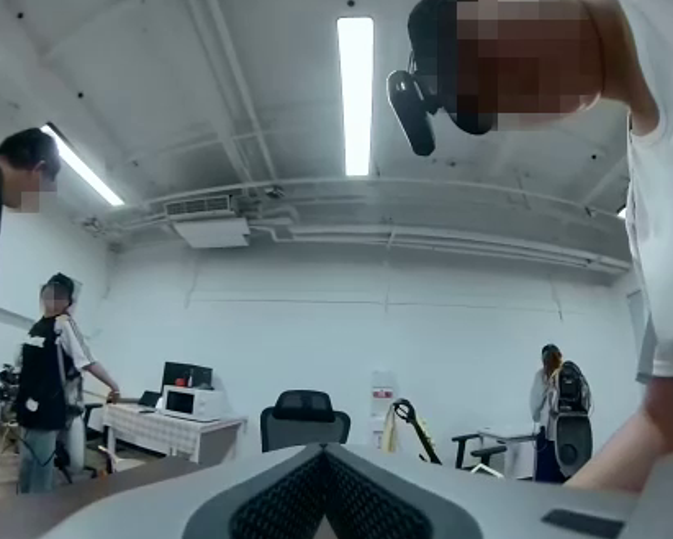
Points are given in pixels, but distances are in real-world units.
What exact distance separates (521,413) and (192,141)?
4891 millimetres

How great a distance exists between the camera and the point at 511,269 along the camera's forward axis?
3109 millimetres

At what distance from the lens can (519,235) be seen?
309.1 cm

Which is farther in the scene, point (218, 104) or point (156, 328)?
point (156, 328)

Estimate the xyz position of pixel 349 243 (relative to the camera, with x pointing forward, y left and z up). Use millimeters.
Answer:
(3355, -175, 353)

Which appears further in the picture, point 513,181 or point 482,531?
point 513,181

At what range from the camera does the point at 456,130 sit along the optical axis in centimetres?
263.7

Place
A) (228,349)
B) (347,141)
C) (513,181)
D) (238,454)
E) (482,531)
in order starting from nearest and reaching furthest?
(482,531)
(347,141)
(238,454)
(228,349)
(513,181)

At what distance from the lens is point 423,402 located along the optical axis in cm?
235.5

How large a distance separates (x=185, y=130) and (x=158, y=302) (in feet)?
7.576

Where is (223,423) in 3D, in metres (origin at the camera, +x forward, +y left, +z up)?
(1.748, 0.989, -1.314)

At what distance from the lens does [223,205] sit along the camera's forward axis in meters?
2.631

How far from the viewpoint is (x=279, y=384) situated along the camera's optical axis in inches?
98.09

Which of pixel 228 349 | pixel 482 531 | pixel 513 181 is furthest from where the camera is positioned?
pixel 513 181

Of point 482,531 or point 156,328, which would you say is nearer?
point 482,531

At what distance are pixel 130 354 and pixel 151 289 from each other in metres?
1.022

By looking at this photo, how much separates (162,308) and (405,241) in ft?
10.915

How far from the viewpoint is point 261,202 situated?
3.013m

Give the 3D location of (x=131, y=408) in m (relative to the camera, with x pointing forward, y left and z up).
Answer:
(1.509, 1.781, -1.127)

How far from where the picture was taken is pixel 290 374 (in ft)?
8.343

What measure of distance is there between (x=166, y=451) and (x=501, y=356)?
13.996ft

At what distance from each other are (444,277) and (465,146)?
1.634m

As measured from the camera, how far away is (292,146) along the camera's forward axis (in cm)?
276.7
